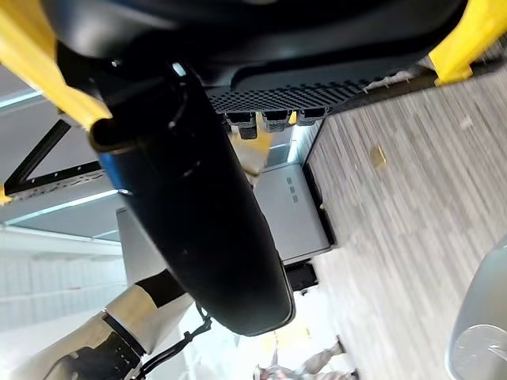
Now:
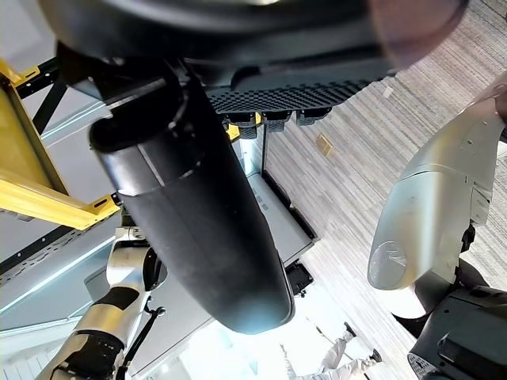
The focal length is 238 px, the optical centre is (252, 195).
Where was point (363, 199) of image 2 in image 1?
[398, 223]
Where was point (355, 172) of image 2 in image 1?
[399, 194]
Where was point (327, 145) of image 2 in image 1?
[381, 158]
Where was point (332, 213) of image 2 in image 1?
[360, 226]
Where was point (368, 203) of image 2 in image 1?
[402, 229]
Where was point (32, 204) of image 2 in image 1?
hidden
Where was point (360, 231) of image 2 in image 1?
[383, 253]
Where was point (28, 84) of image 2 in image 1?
hidden
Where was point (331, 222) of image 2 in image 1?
[356, 234]
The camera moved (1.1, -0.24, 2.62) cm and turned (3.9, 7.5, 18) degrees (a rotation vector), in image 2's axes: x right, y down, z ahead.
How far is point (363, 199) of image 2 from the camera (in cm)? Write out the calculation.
Same point in image 1: (398, 223)
Lens distortion: small
With the camera's turn undone = (398, 223) rotated by (-3.9, -7.5, -18) degrees = (363, 198)
Shift in y = 198 − 199 = -1 px, too small to triangulate
Depth ≈ 134.2 cm
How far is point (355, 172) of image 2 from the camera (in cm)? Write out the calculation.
Same point in image 1: (399, 194)
Lens distortion: small
With the camera's turn undone = (399, 194) rotated by (-3.9, -7.5, -18) degrees = (355, 172)
Shift in x = 355 − 355 = 0 px, too small to triangulate
Depth ≈ 127.9 cm
